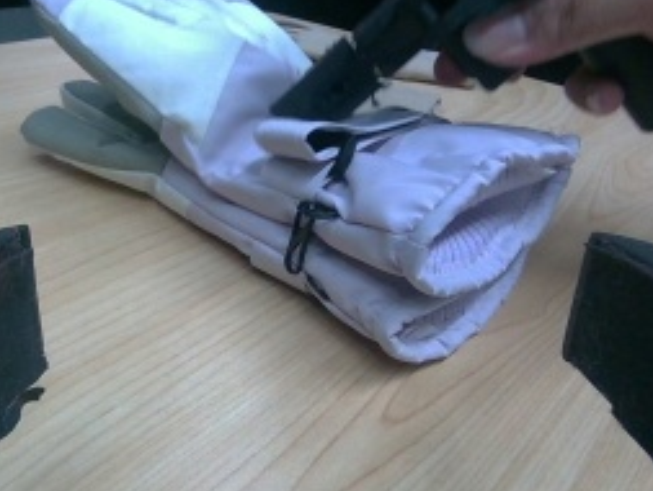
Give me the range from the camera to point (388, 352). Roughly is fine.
18 centimetres.
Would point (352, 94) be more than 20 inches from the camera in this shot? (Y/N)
N.
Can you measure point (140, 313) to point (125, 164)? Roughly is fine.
9 centimetres.
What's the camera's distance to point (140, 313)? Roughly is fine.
19 centimetres.
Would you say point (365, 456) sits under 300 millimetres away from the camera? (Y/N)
Y.
